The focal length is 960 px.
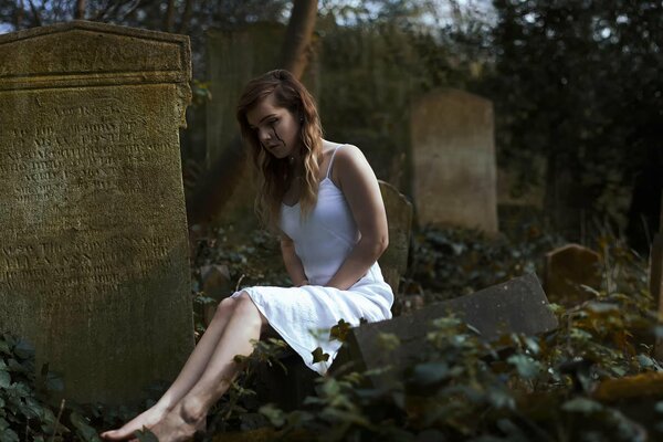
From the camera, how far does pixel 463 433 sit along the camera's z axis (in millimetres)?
2504

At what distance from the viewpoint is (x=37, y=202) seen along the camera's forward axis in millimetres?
3996

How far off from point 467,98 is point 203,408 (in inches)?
268

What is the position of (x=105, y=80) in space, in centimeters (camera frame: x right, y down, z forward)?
(-95, -59, 401)

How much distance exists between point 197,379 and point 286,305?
17.0 inches

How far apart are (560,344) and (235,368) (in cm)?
111

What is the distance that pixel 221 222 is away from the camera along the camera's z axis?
23.0ft

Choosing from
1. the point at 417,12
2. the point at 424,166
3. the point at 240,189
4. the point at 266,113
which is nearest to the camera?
the point at 266,113

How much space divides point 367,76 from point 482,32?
2587 millimetres

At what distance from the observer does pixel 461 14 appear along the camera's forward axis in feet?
36.0

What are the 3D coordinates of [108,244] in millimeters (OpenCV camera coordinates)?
(-937, 100, 4031)

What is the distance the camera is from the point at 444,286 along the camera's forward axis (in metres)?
7.54

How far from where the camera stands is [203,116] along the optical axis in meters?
10.1

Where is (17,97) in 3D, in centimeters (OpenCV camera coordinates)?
(-130, -51, 396)

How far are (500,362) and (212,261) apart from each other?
3160 mm

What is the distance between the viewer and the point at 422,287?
752 centimetres

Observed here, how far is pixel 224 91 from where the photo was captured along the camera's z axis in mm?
8281

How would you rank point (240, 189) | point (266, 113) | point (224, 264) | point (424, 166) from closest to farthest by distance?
point (266, 113)
point (224, 264)
point (240, 189)
point (424, 166)

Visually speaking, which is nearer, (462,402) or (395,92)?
(462,402)

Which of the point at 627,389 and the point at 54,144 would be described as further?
the point at 54,144

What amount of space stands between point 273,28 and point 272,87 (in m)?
4.76

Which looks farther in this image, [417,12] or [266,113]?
[417,12]

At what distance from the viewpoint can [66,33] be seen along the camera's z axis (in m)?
3.98
